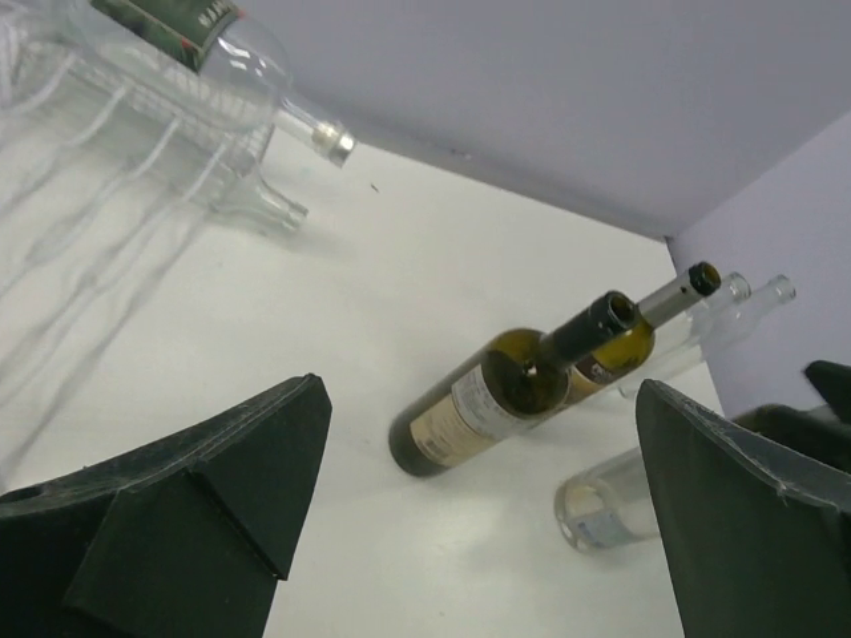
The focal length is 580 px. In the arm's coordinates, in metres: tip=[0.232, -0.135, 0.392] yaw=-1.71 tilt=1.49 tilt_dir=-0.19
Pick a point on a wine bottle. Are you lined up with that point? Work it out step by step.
Wine bottle: pixel (190, 47)
Where the gripper would land if it went straight down: (215, 591)
Error right in the picture ≈ -0.137 m
Error up in the picture ≈ 0.327 m
Picture right, in the arm's axes = (cos(yaw), sin(yaw)) = (cos(-1.71), sin(-1.71)) = (-0.139, -0.990)
Picture up, in the arm's axes = (-sin(yaw), cos(yaw)) = (0.990, -0.139)
Move = error right · picture right + error up · picture up = -0.137 · (-0.139, -0.990) + 0.327 · (0.990, -0.139) = (0.343, 0.090) m
Goal = tip + move = (0.232, -0.135) + (0.343, 0.090) = (0.575, -0.045) m
Distance to move = √(0.343² + 0.090²) = 0.355 m
Lined up (within 0.02 m)? 0.355 ≥ 0.02, so no
